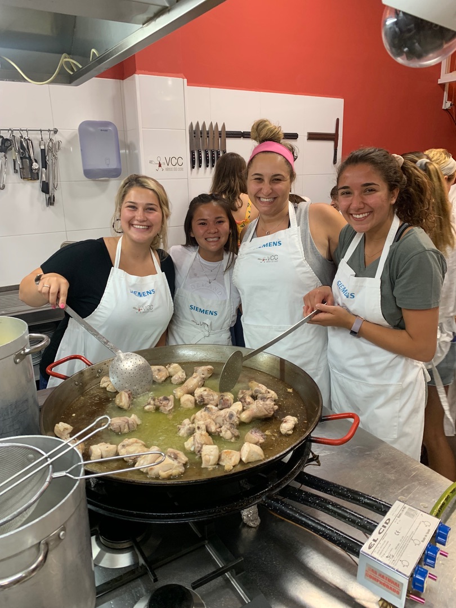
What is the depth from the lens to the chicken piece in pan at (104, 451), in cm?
108.3
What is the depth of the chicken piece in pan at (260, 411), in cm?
129.5
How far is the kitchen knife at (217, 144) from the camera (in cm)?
384.0
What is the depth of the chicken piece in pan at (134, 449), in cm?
110.5
